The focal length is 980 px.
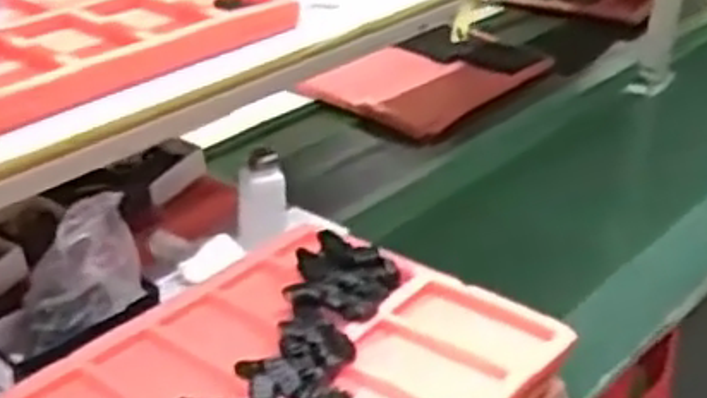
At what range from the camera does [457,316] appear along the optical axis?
1107mm

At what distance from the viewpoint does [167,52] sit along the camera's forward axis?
3.556 ft

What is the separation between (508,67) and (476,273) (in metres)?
0.528

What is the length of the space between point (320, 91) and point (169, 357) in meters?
0.923

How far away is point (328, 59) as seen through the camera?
1.299 metres

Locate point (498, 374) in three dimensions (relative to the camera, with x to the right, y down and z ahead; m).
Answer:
(0.145, 0.179, 1.017)

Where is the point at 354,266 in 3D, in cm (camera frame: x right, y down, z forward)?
(0.0, 7.9, 115.6)

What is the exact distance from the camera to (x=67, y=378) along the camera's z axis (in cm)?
96.5

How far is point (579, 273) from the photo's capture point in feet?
6.222

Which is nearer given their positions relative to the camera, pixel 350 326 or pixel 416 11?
pixel 350 326

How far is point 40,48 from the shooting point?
39.94 inches

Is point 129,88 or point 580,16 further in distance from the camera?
point 580,16

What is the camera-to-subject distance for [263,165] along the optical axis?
4.203 feet

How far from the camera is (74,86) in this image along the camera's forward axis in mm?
985

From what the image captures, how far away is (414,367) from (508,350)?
102 millimetres

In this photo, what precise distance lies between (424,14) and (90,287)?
618 millimetres

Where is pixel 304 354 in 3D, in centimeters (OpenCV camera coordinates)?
(-5.0, 15.8, 100.0)

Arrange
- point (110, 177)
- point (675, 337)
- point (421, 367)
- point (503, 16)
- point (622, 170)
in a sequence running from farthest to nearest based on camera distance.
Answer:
point (503, 16)
point (675, 337)
point (622, 170)
point (110, 177)
point (421, 367)

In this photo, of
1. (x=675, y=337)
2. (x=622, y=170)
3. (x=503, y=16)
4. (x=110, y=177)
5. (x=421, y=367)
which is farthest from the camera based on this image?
(x=503, y=16)

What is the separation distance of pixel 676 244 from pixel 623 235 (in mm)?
266

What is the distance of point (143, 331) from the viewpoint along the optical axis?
1037 mm

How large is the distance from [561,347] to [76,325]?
51.2 cm

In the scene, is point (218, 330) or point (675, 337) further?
point (675, 337)
